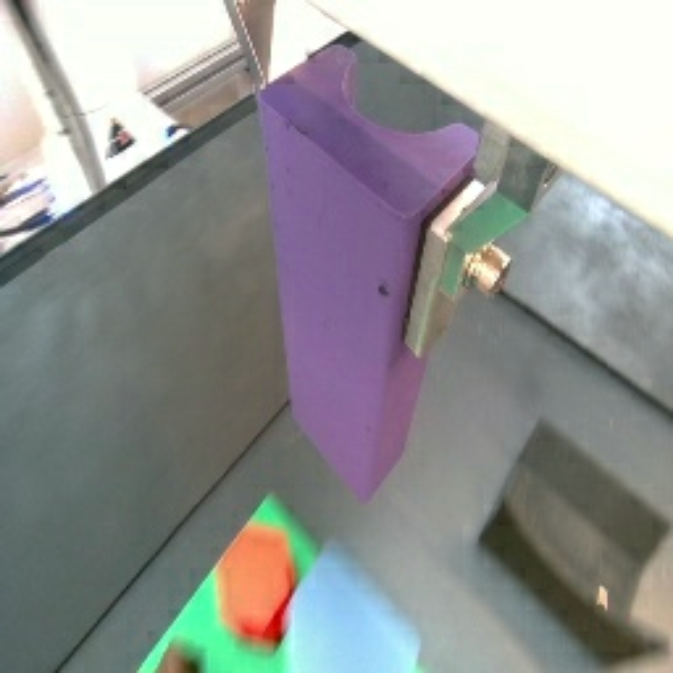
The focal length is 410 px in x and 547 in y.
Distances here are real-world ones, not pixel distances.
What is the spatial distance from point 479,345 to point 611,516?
181 mm

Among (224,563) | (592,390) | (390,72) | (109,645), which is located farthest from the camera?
(390,72)

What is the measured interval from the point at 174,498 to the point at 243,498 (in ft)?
0.206

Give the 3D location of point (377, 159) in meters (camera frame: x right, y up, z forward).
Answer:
(0.014, 0.040, 0.121)

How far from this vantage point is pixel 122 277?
352 mm

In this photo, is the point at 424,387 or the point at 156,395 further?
the point at 424,387

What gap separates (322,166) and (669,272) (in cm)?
47.7

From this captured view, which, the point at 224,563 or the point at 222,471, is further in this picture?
the point at 222,471

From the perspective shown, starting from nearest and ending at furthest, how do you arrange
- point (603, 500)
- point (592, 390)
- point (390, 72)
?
point (603, 500) → point (592, 390) → point (390, 72)

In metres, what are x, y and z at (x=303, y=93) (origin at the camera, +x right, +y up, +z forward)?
(-0.008, 0.060, 0.134)

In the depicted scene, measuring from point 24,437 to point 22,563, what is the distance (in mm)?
73

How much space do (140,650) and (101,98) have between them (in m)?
0.419

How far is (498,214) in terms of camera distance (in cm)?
9.9

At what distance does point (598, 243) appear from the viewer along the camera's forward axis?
0.464 metres

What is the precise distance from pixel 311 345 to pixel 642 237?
1.434ft

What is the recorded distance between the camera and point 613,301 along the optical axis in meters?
0.456

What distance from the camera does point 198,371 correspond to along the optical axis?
387 millimetres

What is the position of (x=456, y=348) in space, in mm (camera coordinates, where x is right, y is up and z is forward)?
(149, -8, 482)

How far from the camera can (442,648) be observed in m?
0.338

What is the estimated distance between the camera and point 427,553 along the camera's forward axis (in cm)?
37.4

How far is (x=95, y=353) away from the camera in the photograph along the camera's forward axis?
34.1 cm

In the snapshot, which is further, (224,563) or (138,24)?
(138,24)

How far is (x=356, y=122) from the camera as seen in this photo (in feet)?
0.422
